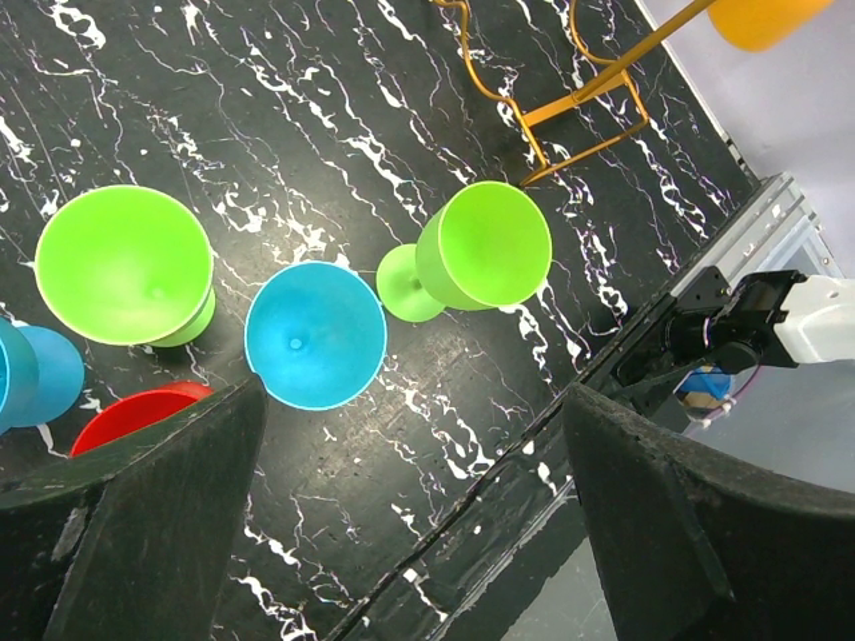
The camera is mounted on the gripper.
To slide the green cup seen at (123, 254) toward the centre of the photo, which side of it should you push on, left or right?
Left

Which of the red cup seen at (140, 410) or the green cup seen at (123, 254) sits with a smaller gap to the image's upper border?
The green cup

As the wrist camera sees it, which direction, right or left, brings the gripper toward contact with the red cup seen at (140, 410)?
Left

